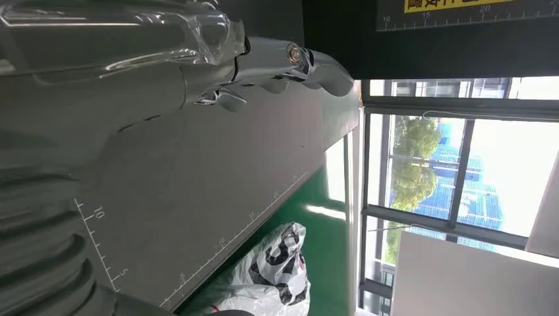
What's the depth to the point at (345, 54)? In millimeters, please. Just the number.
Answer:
296
